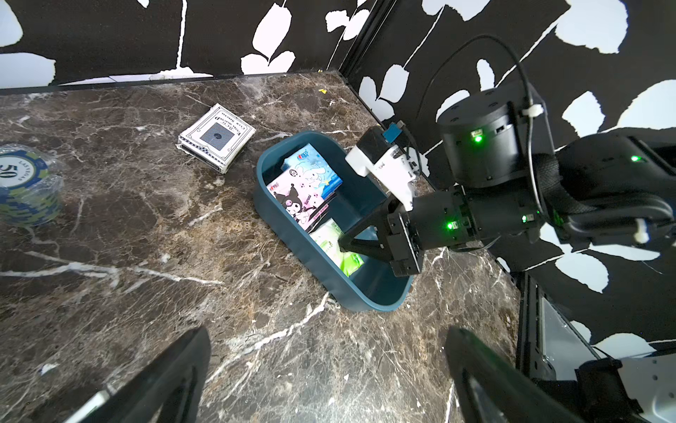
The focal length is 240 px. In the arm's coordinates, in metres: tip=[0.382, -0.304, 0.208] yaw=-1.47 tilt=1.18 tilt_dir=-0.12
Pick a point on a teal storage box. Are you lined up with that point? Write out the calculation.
Teal storage box: at (371, 289)
Where the gripper would land if it went straight down: (237, 375)
Gap right in the picture ≈ 0.166 m
Gap up in the picture ≈ 0.103 m
Picture right, in the arm's axes = (cos(yaw), sin(yaw)) = (cos(-1.47), sin(-1.47)) = (0.101, -0.995)
Picture up, in the arm's axes = (-sin(yaw), cos(yaw)) = (0.995, 0.101)
Move = gap right × picture right + gap up × picture up = 0.166 × (0.101, -0.995) + 0.103 × (0.995, 0.101) = (0.119, -0.155) m
New position = tip + move = (0.382, -0.304) + (0.119, -0.155) = (0.501, -0.459) m
Length of the move = √(0.119² + (-0.155)²) = 0.195 m
Lined up (within 0.02 m)? 0.195 ≥ 0.02, so no
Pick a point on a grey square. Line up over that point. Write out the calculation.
Grey square: at (217, 137)
Where the gripper would land if it went straight down: (237, 375)
Gap right in the picture ≈ -0.092 m
Gap up in the picture ≈ 0.250 m
Picture right, in the arm's axes = (cos(yaw), sin(yaw)) = (cos(-1.47), sin(-1.47)) = (0.101, -0.995)
Picture up, in the arm's axes = (-sin(yaw), cos(yaw)) = (0.995, 0.101)
Move = gap right × picture right + gap up × picture up = -0.092 × (0.101, -0.995) + 0.250 × (0.995, 0.101) = (0.239, 0.117) m
New position = tip + move = (0.382, -0.304) + (0.239, 0.117) = (0.621, -0.187) m
Length of the move = √(0.239² + 0.117²) = 0.266 m
Already lined up (within 0.02 m)? 0.266 ≥ 0.02, so no
